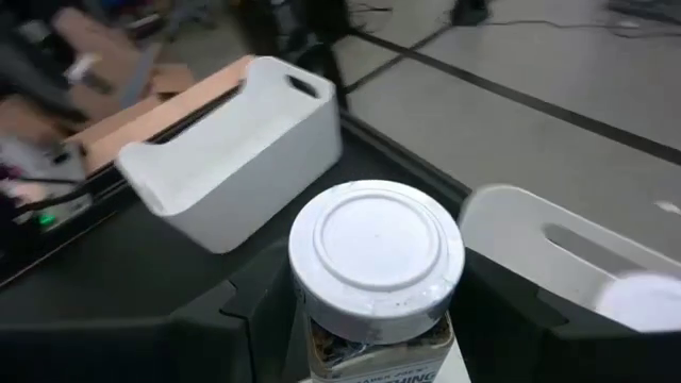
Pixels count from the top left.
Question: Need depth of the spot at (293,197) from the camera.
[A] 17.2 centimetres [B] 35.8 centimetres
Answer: [B]

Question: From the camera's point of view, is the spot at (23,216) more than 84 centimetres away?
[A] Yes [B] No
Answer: [B]

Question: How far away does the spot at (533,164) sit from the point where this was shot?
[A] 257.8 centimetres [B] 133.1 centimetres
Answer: [B]

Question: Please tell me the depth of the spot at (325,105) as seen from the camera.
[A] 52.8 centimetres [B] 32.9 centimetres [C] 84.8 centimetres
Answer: [B]

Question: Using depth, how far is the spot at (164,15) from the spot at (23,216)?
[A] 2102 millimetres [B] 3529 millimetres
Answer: [B]

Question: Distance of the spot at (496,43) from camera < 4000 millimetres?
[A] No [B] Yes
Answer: [B]

